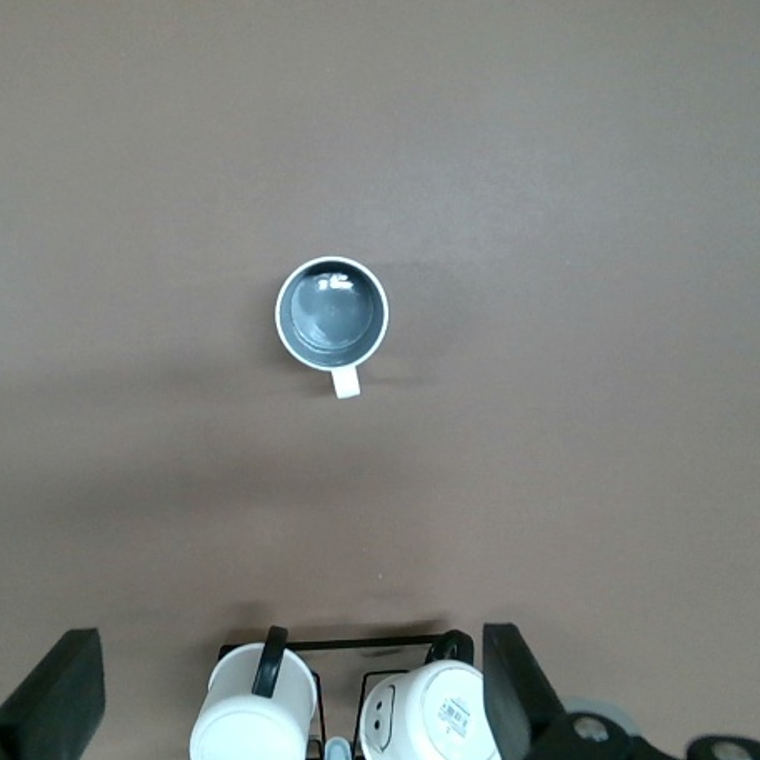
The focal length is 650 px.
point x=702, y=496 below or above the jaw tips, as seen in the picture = above
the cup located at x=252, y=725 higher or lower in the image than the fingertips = lower
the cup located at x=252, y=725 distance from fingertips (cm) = 37.5
